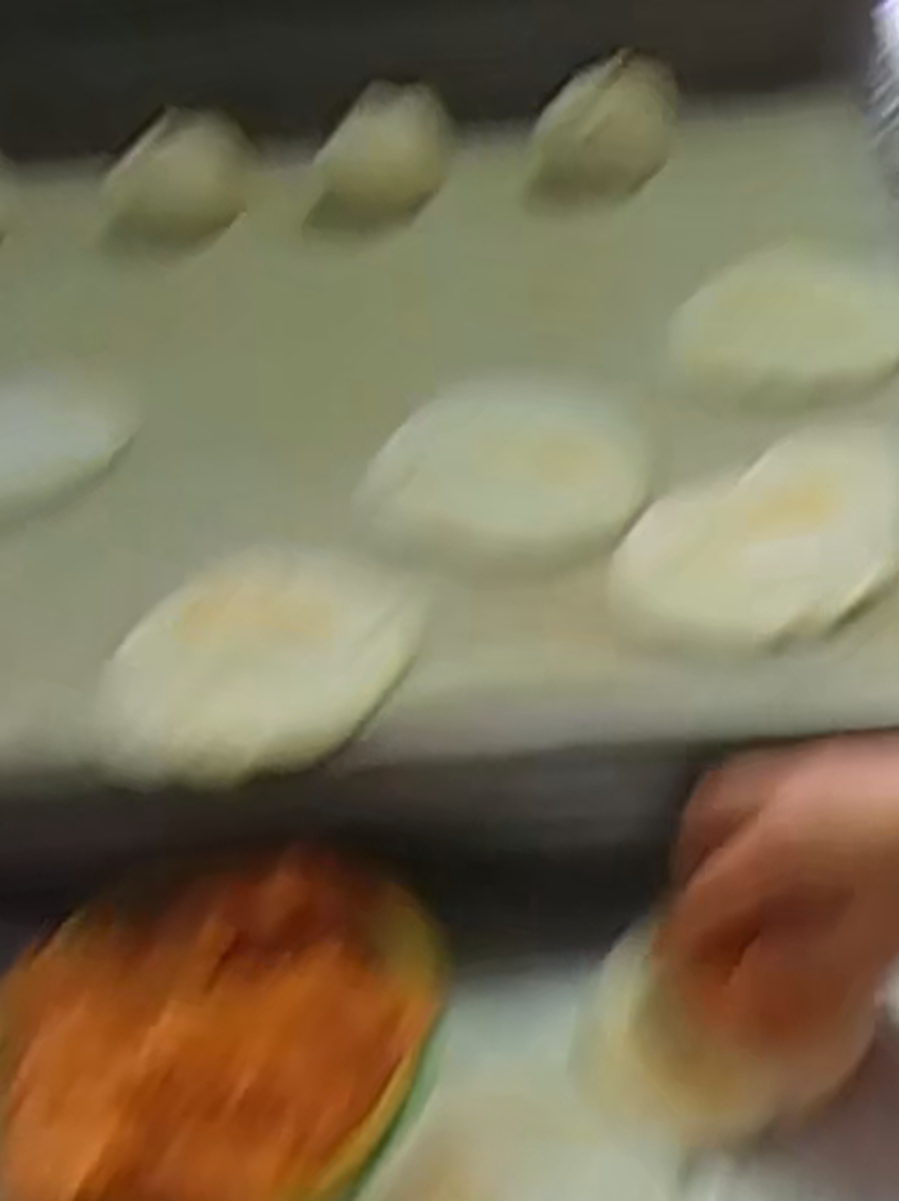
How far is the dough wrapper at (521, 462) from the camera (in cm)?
53.4
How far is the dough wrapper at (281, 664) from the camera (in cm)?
47.6
